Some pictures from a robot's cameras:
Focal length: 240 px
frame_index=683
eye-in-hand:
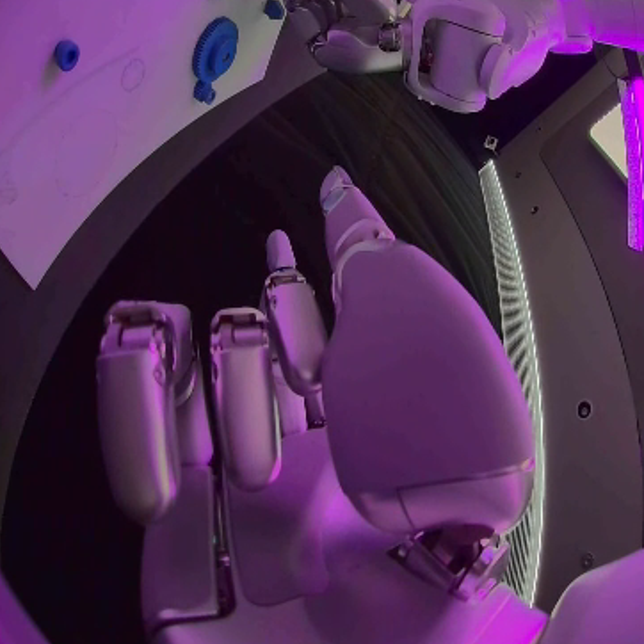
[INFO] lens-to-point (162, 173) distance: 25.4 centimetres
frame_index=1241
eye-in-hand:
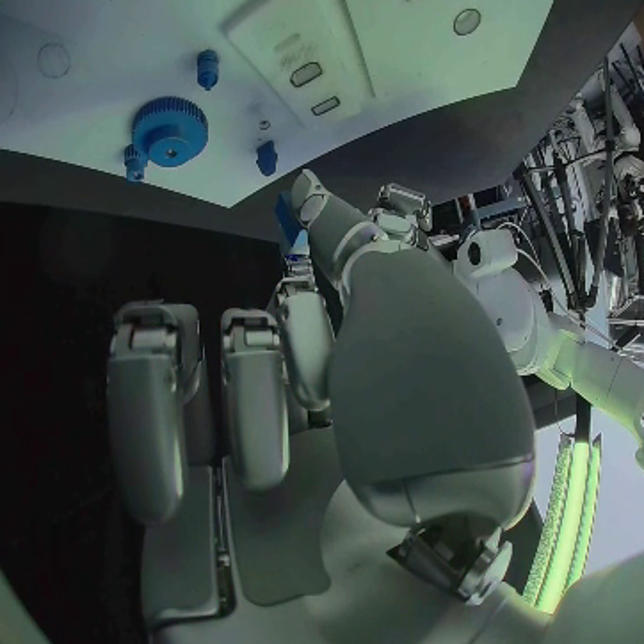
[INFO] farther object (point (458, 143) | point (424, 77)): point (458, 143)
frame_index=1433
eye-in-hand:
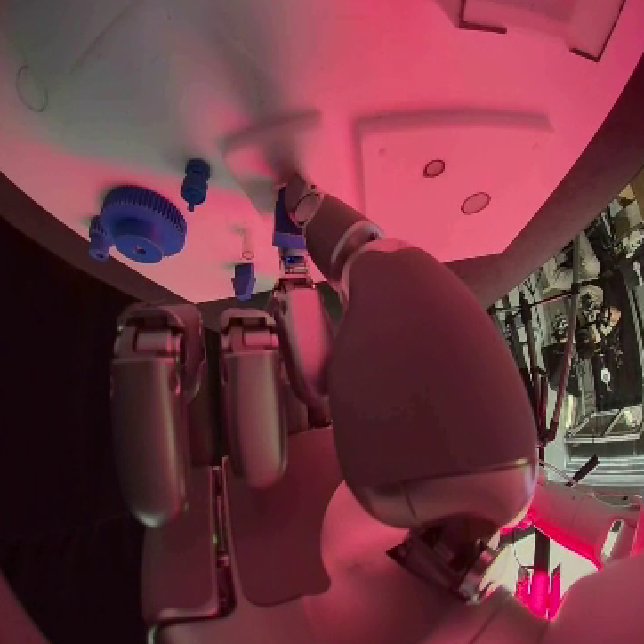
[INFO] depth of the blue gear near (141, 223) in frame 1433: 12.2 centimetres
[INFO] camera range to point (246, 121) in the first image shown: 39.5 centimetres
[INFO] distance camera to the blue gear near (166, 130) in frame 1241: 13.0 centimetres
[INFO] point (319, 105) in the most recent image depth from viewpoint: 8.7 centimetres
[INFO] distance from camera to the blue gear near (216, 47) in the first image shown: 16.0 centimetres
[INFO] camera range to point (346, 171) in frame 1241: 30.6 centimetres
